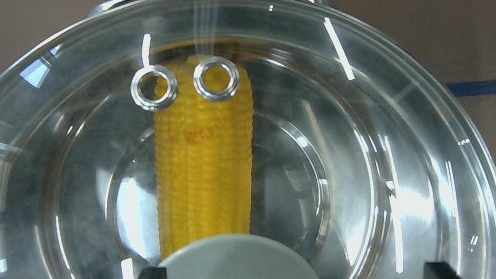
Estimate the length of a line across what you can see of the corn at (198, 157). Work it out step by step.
Real span ≈ 4.9 cm
Edges: (156, 157), (251, 157)
Span in pixels = 251 - 156 = 95 px
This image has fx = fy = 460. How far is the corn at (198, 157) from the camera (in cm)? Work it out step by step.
Depth = focal length · real span / span in pixels = 460 · 4.9 / 95 = 23.7 cm
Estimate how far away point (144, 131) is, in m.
0.264
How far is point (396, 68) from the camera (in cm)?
19.0
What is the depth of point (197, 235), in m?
0.234
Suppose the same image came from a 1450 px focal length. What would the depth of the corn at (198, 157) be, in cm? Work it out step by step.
Depth = focal length · real span / span in pixels = 1450 · 4.9 / 95 = 74.8 cm
